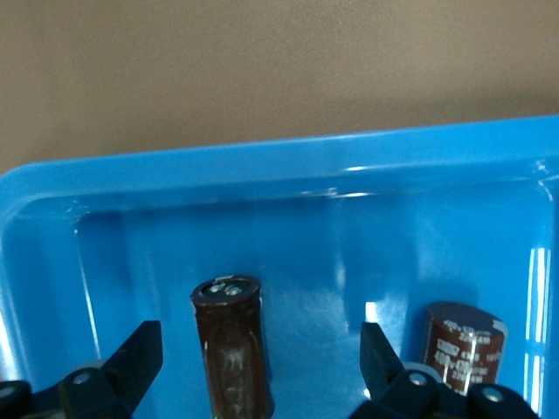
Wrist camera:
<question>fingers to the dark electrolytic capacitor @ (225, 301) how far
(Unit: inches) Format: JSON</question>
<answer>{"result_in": 1.7}</answer>
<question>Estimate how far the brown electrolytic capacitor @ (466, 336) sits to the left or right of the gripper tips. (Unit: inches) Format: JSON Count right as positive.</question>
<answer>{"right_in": 3.2}</answer>
